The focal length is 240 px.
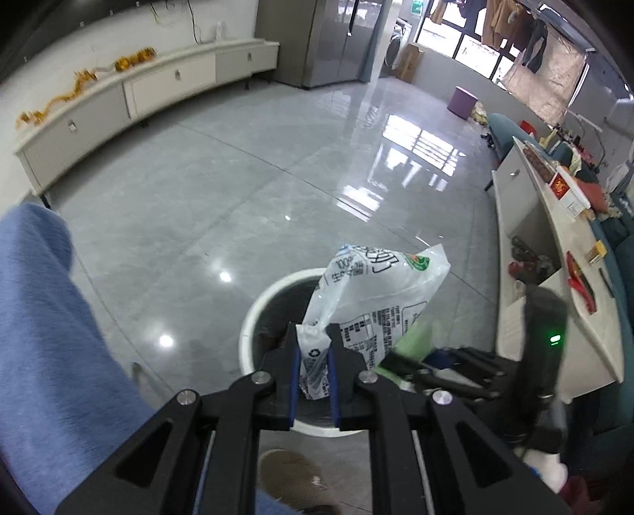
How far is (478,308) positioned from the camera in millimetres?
729

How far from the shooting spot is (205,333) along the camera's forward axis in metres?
0.550

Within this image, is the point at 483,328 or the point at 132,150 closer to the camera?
the point at 483,328

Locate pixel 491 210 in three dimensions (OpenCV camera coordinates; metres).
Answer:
(1.041, -0.328, 1.113)

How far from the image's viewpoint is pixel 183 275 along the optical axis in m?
0.618

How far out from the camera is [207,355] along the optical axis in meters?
0.522

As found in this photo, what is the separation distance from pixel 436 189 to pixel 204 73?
150.5 cm

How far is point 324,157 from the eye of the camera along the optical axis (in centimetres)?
102.1

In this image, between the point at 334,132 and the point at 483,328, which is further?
the point at 334,132

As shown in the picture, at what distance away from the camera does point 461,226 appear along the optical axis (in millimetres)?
954

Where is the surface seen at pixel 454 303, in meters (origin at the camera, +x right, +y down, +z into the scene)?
(0.479, 0.123, 0.723)

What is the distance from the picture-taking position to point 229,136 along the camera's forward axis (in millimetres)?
1022

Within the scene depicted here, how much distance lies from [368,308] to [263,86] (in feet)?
6.684

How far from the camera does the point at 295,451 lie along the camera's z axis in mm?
436

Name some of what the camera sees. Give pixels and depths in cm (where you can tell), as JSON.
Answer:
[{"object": "cabinet", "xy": [131, 99]}, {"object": "glossy floor", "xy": [246, 190], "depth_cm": 82.8}, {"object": "windows", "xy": [468, 44]}]

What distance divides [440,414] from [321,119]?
1.506 m

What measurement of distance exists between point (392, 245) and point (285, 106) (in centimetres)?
116.7

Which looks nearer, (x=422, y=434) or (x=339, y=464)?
(x=422, y=434)
